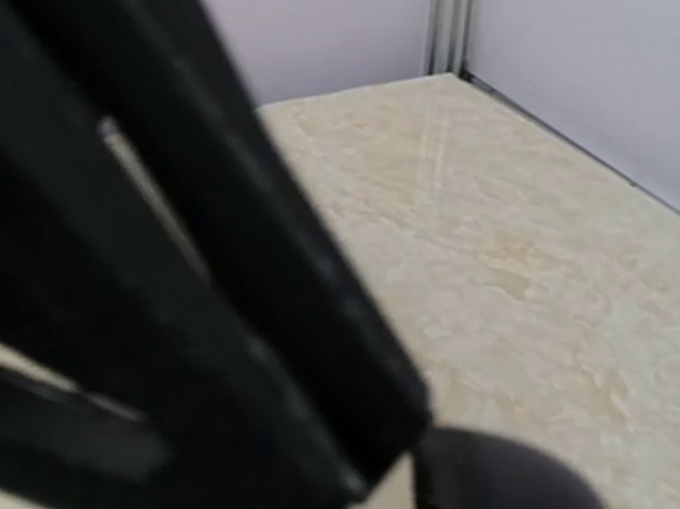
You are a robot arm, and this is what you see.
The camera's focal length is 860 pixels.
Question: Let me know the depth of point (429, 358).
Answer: Around 512 millimeters

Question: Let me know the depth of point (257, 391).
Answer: Around 70 millimeters

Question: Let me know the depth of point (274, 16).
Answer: Around 826 millimeters

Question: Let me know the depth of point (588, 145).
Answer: Around 812 millimeters

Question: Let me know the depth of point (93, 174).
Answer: Around 68 millimeters

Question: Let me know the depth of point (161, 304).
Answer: Around 67 millimeters

